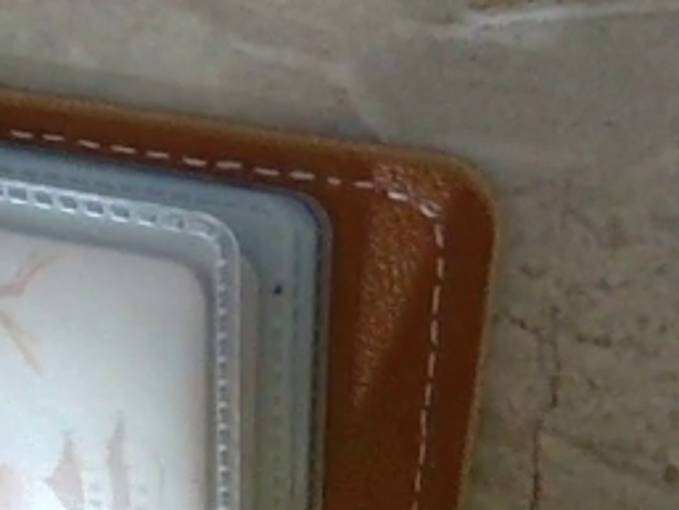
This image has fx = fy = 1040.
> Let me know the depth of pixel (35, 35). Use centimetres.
approximately 8.3 centimetres
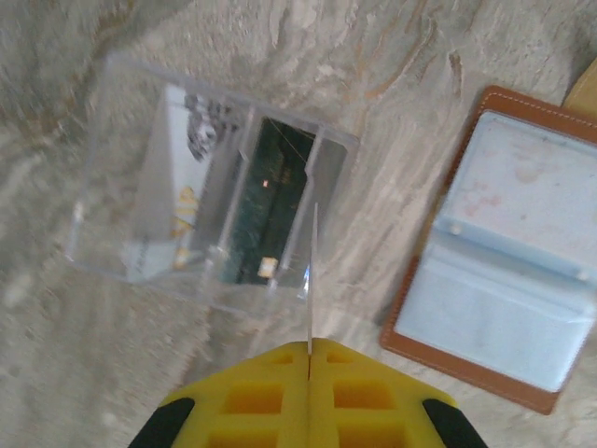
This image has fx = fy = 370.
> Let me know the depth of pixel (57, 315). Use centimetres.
approximately 25.9 centimetres
